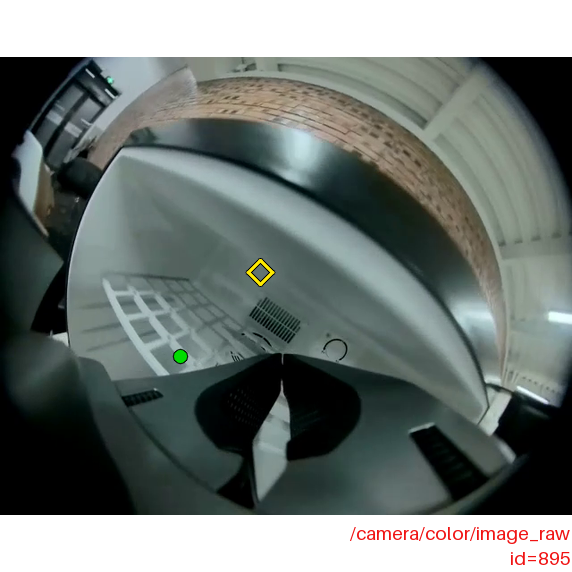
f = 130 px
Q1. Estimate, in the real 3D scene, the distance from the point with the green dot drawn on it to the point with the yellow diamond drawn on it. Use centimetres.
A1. 17.7

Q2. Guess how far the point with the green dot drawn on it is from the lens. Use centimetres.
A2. 9.2

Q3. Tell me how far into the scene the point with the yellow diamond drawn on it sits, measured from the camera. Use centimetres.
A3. 24.0

